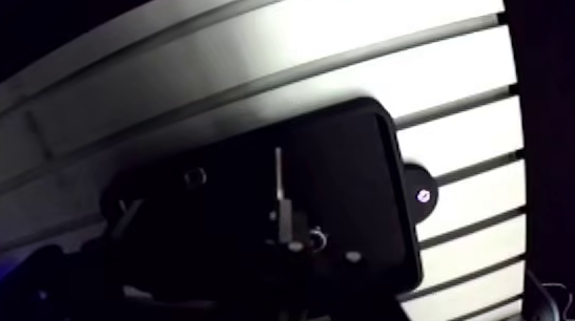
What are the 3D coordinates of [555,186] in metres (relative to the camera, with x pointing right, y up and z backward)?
(1.023, -0.090, -1.287)

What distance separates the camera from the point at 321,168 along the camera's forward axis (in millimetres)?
259

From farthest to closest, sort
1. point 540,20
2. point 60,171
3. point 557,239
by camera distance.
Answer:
point 557,239, point 540,20, point 60,171

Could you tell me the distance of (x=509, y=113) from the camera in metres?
0.248

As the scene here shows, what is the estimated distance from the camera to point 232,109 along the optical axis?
248mm

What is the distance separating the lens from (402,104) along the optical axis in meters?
0.247

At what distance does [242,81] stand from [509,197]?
0.697 feet

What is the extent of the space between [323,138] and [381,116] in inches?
1.52

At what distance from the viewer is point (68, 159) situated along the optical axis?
262mm

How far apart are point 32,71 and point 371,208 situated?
0.835ft

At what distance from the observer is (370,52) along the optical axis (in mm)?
239

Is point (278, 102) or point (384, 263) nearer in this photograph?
point (278, 102)

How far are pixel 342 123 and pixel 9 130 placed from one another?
241 millimetres

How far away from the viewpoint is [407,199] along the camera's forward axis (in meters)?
0.251

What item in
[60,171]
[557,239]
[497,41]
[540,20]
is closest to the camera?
[497,41]

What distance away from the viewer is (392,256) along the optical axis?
286mm

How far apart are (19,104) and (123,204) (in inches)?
4.34

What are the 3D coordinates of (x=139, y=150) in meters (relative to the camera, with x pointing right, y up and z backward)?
(-0.099, 0.007, -0.257)

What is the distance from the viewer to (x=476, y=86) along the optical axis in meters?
0.241

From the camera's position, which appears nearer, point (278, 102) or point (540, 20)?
point (278, 102)

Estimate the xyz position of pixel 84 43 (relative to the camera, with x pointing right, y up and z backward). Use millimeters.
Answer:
(-130, 76, -228)

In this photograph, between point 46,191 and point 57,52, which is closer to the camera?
point 57,52

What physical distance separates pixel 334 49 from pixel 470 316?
0.268 m
